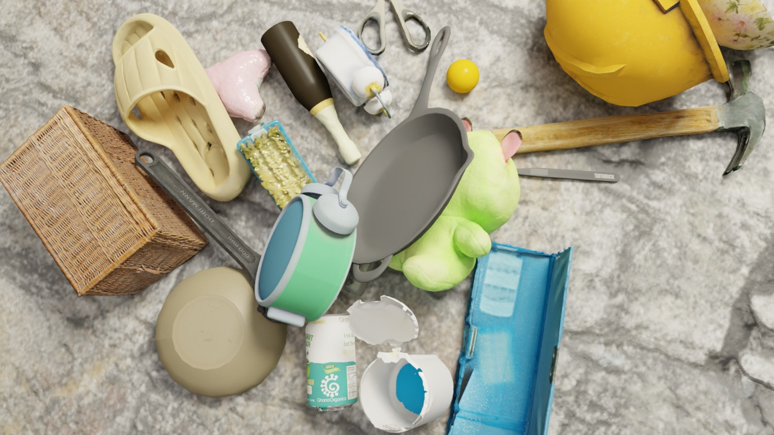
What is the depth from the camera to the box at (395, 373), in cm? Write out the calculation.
Edge pixels: (385, 295), (403, 432)
Real size parallel to the image plane: about 14.2 cm
Size in the image = sqrt((403 - 385)^2 + (432 - 295)^2) = 138 px
Focal length: about 550 px
Distance = focal length * real size / size in the image = 550 * 14.2 / 138 = 56.6 cm
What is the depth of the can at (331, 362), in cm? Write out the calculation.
Edge pixels: (329, 314), (332, 410)
Real size parallel to the image plane: about 10.7 cm
Size in the image = sqrt((332 - 329)^2 + (410 - 314)^2) = 96 px
Distance = focal length * real size / size in the image = 550 * 10.7 / 96 = 61.3 cm
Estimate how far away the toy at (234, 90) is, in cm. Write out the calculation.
Edge pixels: (252, 49), (252, 122)
Real size parallel to the image plane: about 8.9 cm
Size in the image = 122 - 49 = 73 px
Distance = focal length * real size / size in the image = 550 * 8.9 / 73 = 67.1 cm
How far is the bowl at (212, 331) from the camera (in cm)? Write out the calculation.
Edge pixels: (155, 329), (287, 329)
Real size parallel to the image plane: about 15.0 cm
Size in the image = 287 - 155 = 132 px
Distance = focal length * real size / size in the image = 550 * 15.0 / 132 = 62.5 cm
